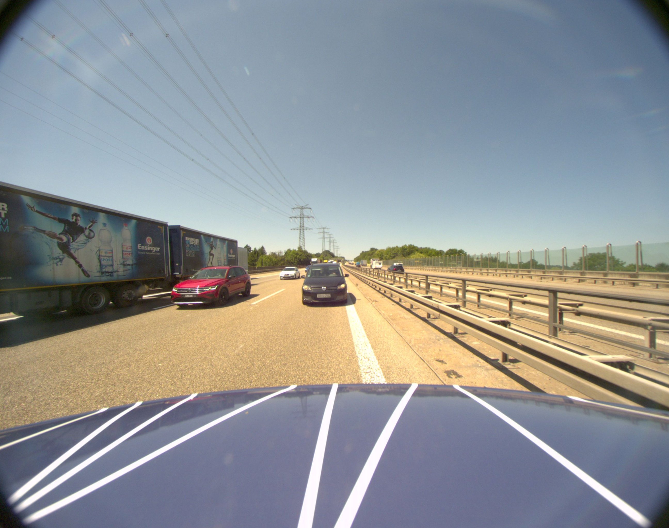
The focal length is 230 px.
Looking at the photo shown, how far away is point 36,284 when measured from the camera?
6.72 meters

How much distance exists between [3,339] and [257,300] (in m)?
7.31

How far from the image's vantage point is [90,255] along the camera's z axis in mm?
8220

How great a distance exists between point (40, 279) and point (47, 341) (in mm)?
2338

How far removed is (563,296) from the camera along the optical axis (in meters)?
12.6

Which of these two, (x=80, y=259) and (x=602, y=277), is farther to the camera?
(x=602, y=277)

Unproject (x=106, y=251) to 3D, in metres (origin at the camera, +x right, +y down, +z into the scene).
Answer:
(-8.60, -0.57, 8.80)

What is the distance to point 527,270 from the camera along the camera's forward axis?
29.2 metres

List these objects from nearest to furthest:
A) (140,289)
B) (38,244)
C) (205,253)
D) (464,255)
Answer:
(38,244) → (140,289) → (205,253) → (464,255)

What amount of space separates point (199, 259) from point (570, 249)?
3437cm

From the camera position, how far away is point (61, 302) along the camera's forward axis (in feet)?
24.3

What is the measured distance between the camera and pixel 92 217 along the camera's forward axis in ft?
27.4

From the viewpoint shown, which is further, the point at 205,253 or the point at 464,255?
the point at 464,255

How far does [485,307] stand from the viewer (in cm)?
823

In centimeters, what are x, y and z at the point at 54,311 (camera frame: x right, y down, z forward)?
(-873, 138, 729)

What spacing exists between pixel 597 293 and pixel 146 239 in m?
25.2

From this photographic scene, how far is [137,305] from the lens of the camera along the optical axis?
10970 millimetres

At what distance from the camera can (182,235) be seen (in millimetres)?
13275

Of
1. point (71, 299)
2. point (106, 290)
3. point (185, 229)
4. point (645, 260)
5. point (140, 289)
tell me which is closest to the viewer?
point (71, 299)

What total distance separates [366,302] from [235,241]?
47.8 feet

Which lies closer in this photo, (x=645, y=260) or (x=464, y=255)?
(x=645, y=260)

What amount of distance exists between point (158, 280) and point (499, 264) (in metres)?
40.1

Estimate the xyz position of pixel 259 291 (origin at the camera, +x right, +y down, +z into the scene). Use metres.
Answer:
(-5.08, 1.64, 15.63)
